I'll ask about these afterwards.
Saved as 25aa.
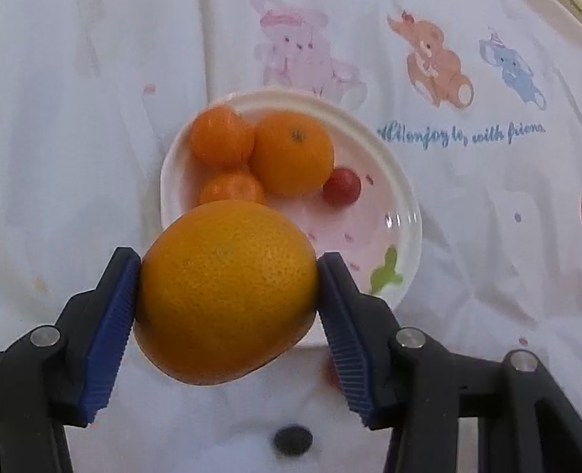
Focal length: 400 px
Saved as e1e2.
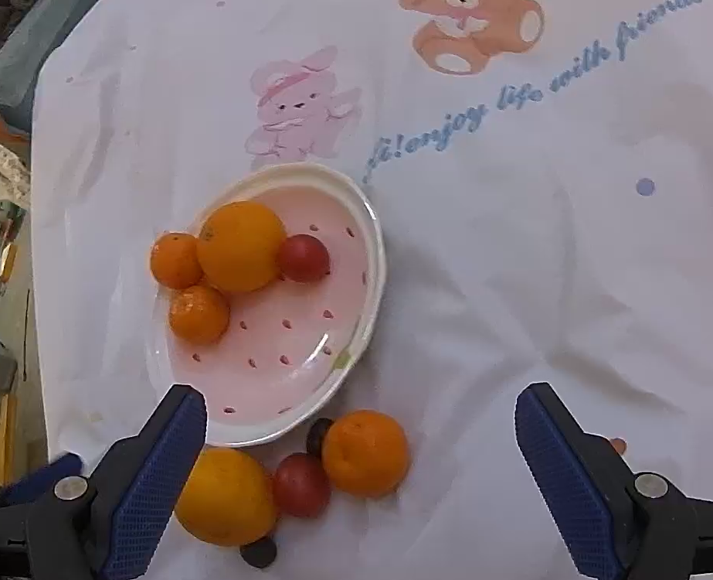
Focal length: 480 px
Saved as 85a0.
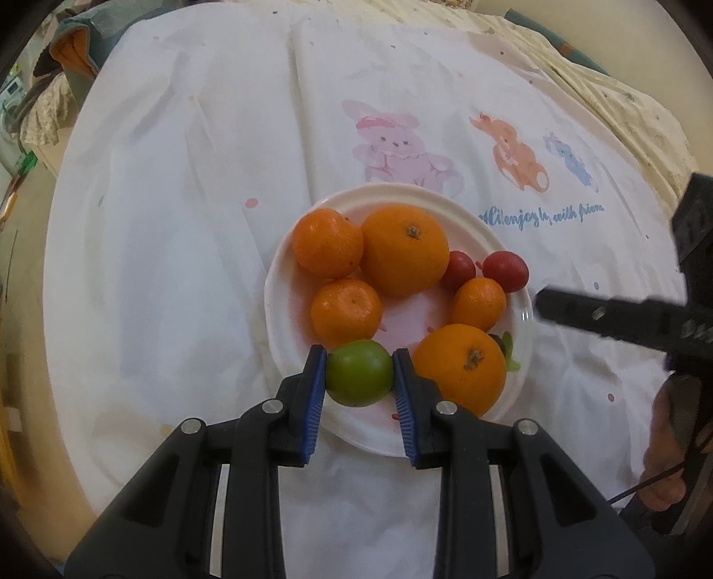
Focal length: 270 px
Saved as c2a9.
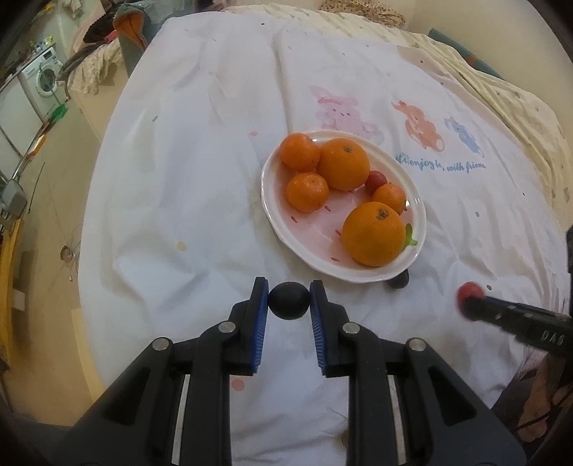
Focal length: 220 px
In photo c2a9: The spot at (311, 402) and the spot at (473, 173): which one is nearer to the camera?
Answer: The spot at (311, 402).
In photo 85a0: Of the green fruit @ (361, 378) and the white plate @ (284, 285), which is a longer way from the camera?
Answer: The white plate.
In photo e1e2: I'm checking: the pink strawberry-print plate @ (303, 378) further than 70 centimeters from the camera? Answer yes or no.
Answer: No.
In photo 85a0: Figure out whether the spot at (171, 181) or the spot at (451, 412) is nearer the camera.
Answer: The spot at (451, 412).
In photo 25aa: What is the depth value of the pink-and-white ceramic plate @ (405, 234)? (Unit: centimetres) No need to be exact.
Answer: 31 centimeters.
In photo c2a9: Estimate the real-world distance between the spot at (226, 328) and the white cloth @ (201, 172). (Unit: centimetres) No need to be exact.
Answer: 19 centimeters.
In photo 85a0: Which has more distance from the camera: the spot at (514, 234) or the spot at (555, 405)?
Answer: The spot at (514, 234).
